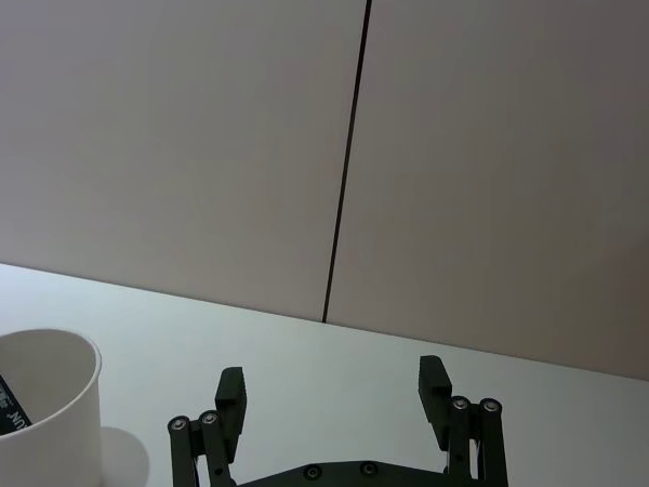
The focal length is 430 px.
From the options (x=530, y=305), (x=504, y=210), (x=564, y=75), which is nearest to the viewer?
(x=564, y=75)

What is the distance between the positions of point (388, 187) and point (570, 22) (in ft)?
0.62

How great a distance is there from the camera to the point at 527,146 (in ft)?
1.21

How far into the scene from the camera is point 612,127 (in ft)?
1.15

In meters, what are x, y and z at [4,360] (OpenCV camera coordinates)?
(-0.201, 0.074, 0.264)

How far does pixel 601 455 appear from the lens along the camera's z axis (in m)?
0.37

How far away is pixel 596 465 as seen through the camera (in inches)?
14.22

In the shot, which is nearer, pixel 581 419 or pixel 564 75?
pixel 564 75

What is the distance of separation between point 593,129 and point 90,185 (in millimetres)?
491

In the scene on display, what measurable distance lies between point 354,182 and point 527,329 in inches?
9.55

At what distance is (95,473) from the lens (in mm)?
278

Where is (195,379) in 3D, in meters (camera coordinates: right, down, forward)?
(-0.120, 0.126, 0.393)

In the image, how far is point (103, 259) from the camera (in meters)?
0.50

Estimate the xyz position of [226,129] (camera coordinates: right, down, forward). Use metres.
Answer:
(-0.094, -0.109, 0.408)

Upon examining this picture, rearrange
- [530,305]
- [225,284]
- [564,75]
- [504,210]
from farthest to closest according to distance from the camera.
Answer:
[225,284] → [530,305] → [504,210] → [564,75]

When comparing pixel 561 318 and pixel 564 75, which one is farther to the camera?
pixel 561 318

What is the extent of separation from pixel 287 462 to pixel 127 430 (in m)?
0.13

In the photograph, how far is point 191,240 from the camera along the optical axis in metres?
0.47

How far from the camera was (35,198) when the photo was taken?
47.8 cm

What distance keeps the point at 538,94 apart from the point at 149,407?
1.373 ft

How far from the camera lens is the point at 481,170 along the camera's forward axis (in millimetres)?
385

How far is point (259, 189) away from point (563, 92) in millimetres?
281

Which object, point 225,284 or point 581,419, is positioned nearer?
point 581,419
